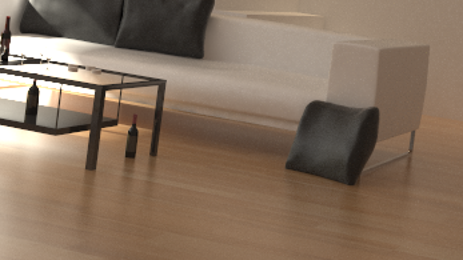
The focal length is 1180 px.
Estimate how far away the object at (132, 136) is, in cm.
640.3
